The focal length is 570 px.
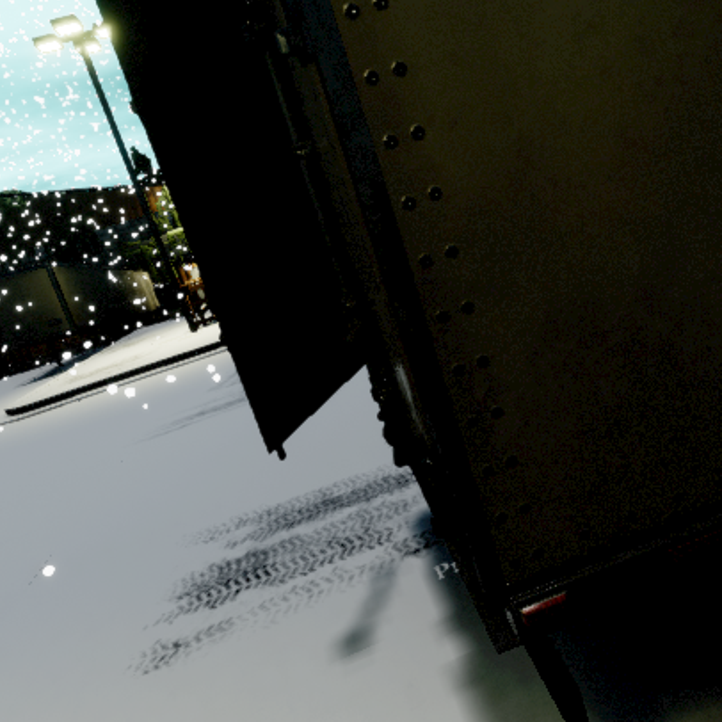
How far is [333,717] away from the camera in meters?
2.78

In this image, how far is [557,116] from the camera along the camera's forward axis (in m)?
1.10

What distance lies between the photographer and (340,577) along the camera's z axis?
3.83 m

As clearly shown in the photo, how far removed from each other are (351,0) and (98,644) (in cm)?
435

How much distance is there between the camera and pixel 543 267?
1.16m

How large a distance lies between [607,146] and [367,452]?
15.7ft

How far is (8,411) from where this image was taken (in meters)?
15.6

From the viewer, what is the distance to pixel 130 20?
95.5 inches

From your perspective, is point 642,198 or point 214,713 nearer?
point 642,198

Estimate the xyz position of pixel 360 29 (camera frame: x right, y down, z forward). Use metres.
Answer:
(0.00, -0.62, 1.04)

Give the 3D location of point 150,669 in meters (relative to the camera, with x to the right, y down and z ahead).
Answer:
(-1.25, 1.86, 3.62)

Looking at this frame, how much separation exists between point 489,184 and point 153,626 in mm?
3986

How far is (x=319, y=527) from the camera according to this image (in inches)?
180

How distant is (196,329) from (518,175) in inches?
783

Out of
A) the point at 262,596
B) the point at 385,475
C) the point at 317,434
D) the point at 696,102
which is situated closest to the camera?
the point at 696,102

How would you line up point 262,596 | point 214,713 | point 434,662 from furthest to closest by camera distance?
point 262,596
point 214,713
point 434,662

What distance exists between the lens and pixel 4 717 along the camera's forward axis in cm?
367

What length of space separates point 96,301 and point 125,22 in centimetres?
2649

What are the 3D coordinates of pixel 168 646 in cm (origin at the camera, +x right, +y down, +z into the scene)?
(-120, 180, 378)

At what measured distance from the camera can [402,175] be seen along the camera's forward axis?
1097 millimetres

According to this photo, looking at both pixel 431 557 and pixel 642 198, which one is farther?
pixel 431 557

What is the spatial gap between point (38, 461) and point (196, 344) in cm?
700

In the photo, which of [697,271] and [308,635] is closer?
[697,271]
